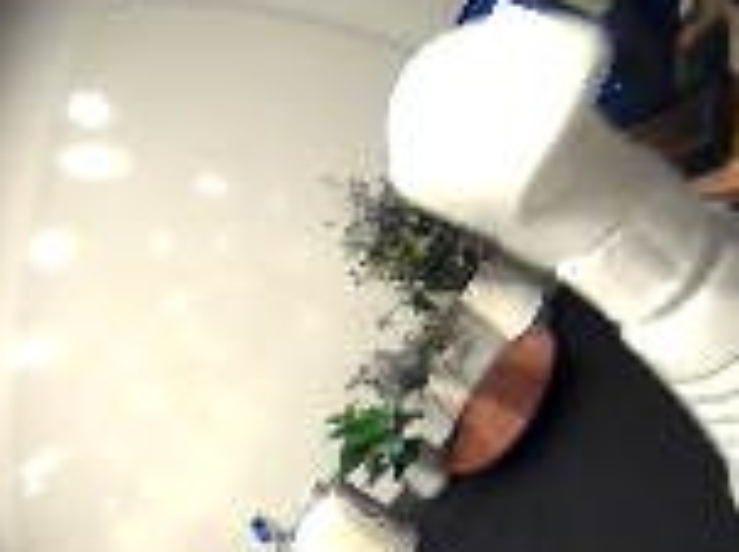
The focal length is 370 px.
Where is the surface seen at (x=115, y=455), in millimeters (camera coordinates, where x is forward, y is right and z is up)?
(978, -857, -595)

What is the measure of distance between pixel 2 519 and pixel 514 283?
2938mm

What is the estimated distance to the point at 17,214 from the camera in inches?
41.42

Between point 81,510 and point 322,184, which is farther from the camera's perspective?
point 81,510

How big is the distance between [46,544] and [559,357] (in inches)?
91.59

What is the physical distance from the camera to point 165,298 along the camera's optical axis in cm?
90.7

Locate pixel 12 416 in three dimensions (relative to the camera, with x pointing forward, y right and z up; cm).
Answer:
(107.4, -155.9, -54.5)

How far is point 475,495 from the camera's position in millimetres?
498

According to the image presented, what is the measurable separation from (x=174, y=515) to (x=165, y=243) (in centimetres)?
90.2

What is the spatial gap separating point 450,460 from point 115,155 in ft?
3.655

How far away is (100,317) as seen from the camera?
37.31 inches

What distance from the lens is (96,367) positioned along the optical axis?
965 mm

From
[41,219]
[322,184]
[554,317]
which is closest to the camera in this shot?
[554,317]

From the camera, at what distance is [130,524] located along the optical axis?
0.988m

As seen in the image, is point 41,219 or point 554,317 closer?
point 554,317

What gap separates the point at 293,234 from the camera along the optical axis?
0.846 metres

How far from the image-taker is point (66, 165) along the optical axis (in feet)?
3.053

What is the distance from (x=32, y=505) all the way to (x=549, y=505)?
2146mm

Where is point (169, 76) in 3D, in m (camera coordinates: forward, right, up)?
(0.853, -0.469, 0.550)

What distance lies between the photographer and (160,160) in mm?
877

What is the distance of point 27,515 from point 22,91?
6.790 ft

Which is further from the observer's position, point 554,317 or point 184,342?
point 184,342

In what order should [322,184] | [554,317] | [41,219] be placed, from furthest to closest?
[41,219], [322,184], [554,317]
